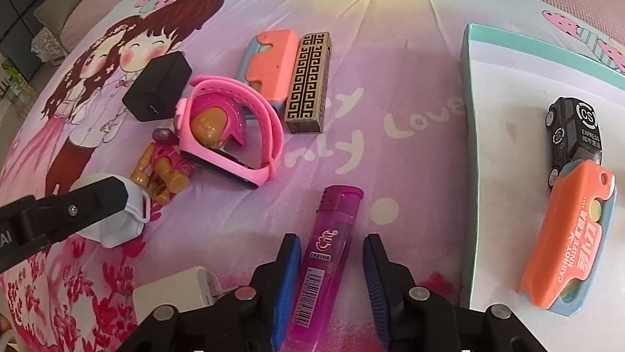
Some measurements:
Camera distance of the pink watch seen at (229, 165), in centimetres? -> About 12.6cm.
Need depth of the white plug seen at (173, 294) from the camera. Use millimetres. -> About 100mm.
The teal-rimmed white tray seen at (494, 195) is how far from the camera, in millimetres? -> About 123mm.
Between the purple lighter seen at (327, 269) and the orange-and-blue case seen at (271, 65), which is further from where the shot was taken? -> The orange-and-blue case.
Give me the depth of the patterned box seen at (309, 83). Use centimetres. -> About 16.1cm.
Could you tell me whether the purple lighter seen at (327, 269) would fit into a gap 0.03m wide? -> Yes.
